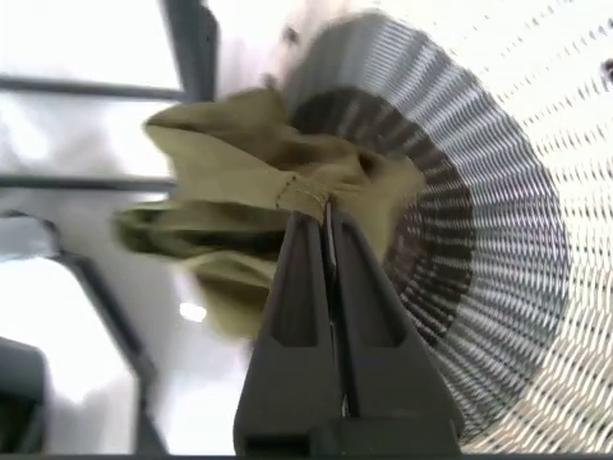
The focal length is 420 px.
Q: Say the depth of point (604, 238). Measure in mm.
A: Approximately 389 millimetres.
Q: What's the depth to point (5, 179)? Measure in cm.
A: Estimated at 61.5 centimetres.
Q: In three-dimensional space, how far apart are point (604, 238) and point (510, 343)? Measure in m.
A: Around 0.171 metres.
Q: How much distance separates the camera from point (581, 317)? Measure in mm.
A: Roughly 424 millimetres from the viewpoint.
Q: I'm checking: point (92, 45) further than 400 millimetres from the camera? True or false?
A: true
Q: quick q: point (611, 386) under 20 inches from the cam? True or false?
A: true
